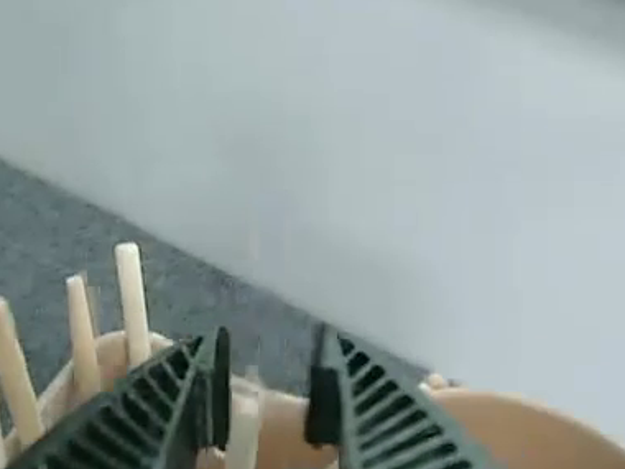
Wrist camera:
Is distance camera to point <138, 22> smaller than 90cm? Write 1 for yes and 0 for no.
1
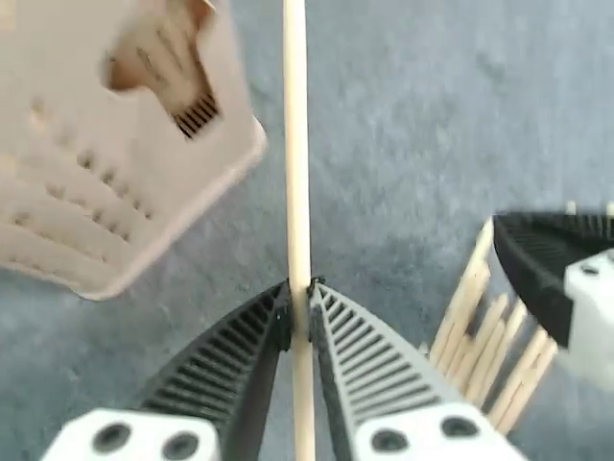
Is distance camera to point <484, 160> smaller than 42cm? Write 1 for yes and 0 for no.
1
